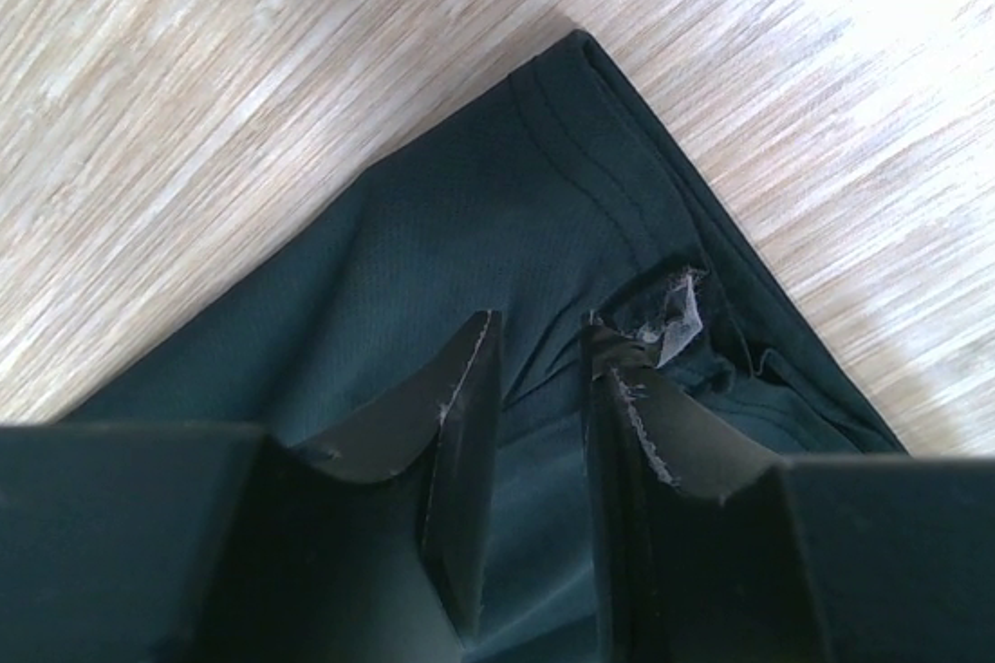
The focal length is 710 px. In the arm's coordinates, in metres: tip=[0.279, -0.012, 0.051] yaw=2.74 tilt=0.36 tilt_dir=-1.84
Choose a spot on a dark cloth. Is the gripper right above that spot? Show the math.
Dark cloth: at (551, 208)
Spot straight below the gripper: (547, 243)
Offset right in the picture ≈ 0.001 m
Offset up in the picture ≈ 0.010 m
Picture right, in the arm's axes = (cos(yaw), sin(yaw)) = (cos(2.74), sin(2.74)) = (-0.920, 0.391)
Picture up, in the arm's axes = (-sin(yaw), cos(yaw)) = (-0.391, -0.920)
Move = offset right × picture right + offset up × picture up = 0.001 × (-0.920, 0.391) + 0.010 × (-0.391, -0.920) = (-0.005, -0.009) m
Target = tip + move = (0.279, -0.012) + (-0.005, -0.009) = (0.274, -0.021) m
Length of the move = √((-0.005)² + (-0.009)²) = 0.010 m
Lined up (within 0.02 m)? 0.010 < 0.02, so yes
